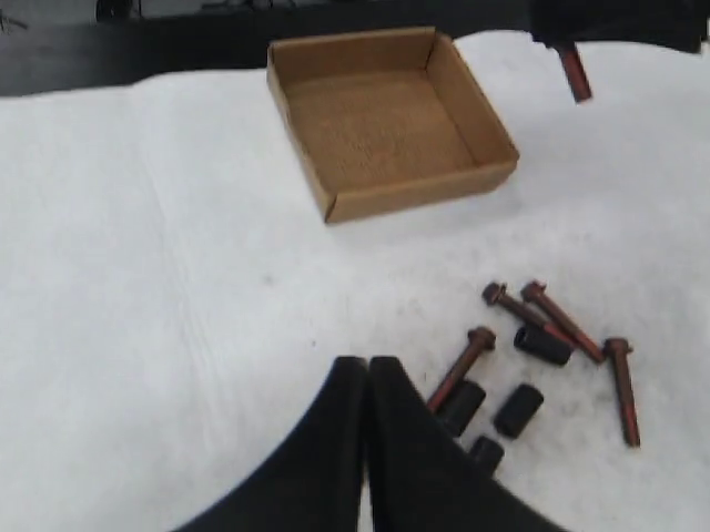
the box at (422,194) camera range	0.40 m
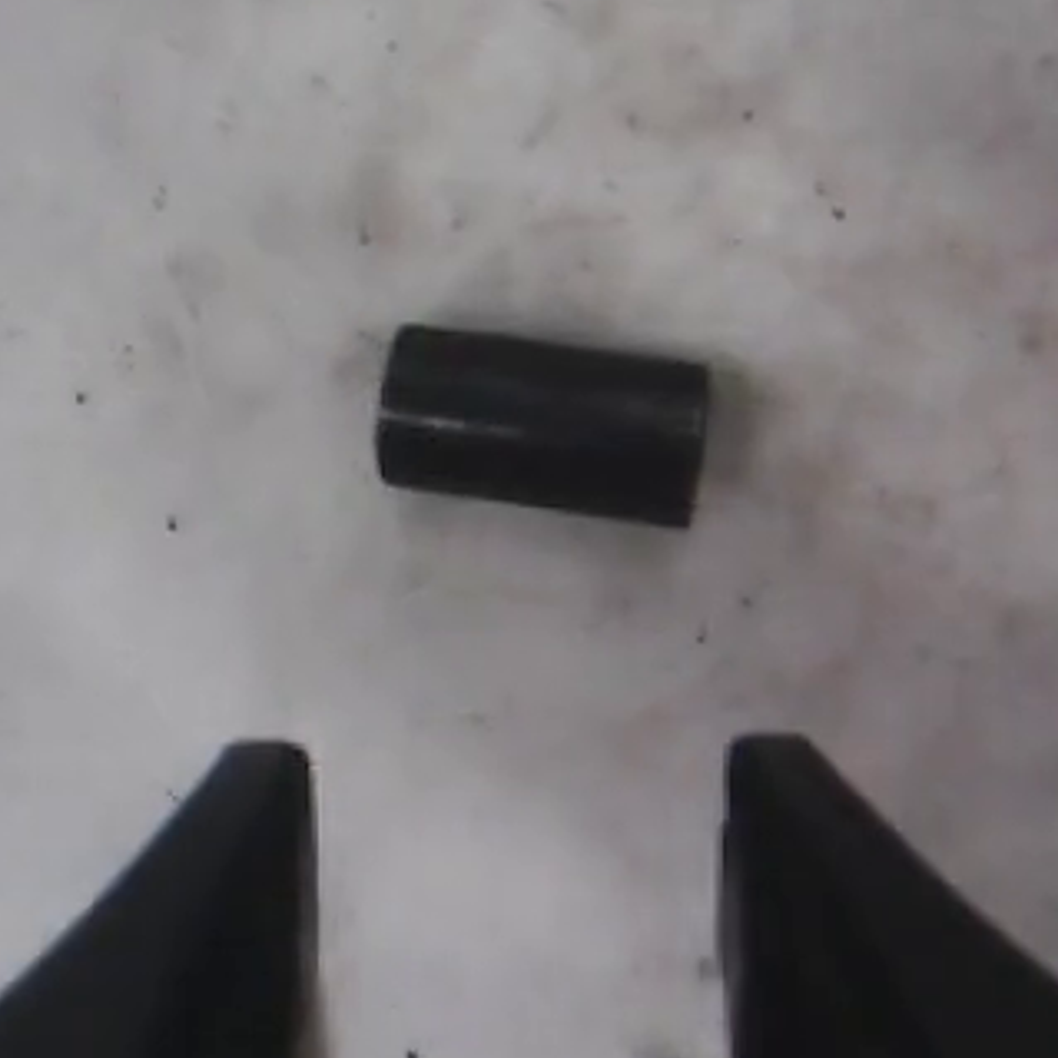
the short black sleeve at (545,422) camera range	0.16 m
